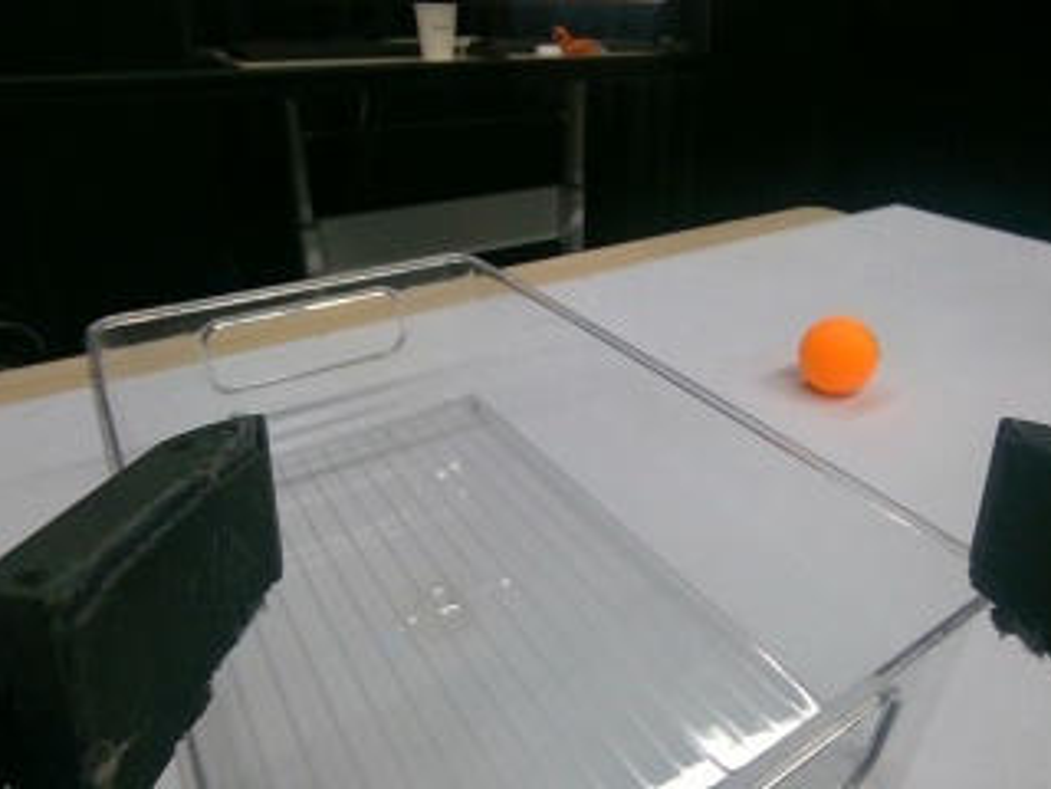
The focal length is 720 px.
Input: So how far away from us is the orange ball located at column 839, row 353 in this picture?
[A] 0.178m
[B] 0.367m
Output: B
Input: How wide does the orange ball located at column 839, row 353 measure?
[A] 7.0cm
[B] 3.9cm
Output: B
